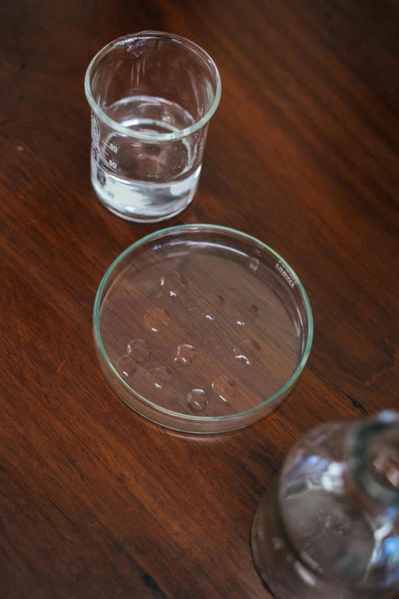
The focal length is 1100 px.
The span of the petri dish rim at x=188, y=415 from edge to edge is 9.3 centimeters.
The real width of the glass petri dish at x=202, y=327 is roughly 9.8 centimeters.
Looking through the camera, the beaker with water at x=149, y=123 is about 52.7 centimeters away.
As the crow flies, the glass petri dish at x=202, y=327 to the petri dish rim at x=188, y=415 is 5.2 centimeters.
